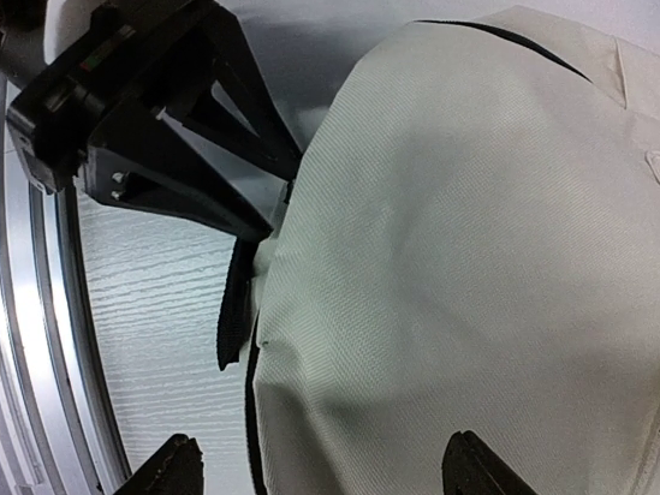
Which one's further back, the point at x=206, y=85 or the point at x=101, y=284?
The point at x=101, y=284, I'd say.
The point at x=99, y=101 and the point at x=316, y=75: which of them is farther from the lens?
the point at x=316, y=75
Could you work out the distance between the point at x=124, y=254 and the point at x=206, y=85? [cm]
It's about 10.3 centimeters.
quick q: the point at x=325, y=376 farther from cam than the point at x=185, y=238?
nope
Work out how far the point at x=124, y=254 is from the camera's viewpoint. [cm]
Estimated at 20.4 centimeters.
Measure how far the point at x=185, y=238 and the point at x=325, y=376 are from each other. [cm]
I'd say 12.2 centimeters.
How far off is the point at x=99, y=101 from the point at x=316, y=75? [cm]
Just about 12.9 centimeters.
